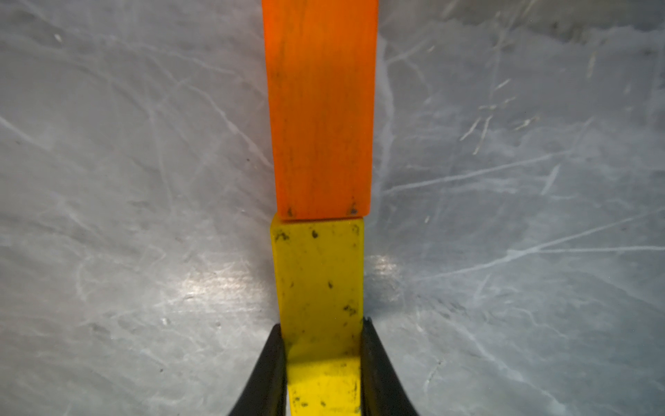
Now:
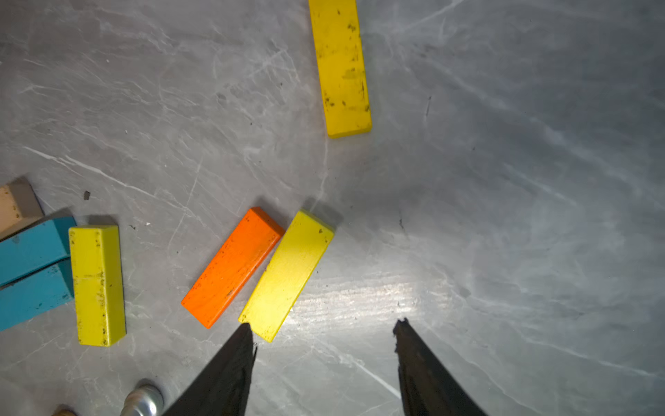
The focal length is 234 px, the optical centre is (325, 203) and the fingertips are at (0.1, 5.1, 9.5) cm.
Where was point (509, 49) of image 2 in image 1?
[551, 322]
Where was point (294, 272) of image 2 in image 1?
out of view
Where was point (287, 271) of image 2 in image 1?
out of view
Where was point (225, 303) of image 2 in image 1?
out of view
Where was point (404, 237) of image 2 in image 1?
out of view
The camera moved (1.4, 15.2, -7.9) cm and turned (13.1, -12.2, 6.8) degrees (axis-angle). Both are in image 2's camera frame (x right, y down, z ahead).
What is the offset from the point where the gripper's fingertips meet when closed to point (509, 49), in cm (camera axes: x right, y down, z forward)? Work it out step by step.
Same point in image 1: (551, 322)
Lens distortion: small
Without the rotation = (551, 322) rotated by (-13.1, 12.2, -6.8) degrees = (765, 410)
Shift in y = 410 - 49 = 361 px
Pixels from centre = 410 - 203 = 207 px
Depth = (focal length · move down - pixels from centre · move ahead) / shift = (234 · 15.2 - 207 · (-7.9)) / 361 = (3556.8 - (-1635.3)) / 361 = 5192.1 / 361 = 14.4 cm
Right of the camera ≈ 11.4 cm
Down from the camera ≈ -8.9 cm
From the fingertips = (right, down, depth) - fingertips = (11.4, -8.9, 14.4) - (0.1, 5.1, 9.5) = (11.3, -14.0, 4.9) cm
Between the fingers? no
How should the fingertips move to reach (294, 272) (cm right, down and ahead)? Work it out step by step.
Same point in image 1: out of view, so can't triangulate
Depth ≈ 16.4 cm
Right of the camera ≈ -2.2 cm
Down from the camera ≈ 4.5 cm
From the fingertips = (right, down, depth) - fingertips = (-2.2, 4.5, 16.4) - (0.1, 5.1, 9.5) = (-2.3, -0.6, 6.9) cm
Between the fingers? no
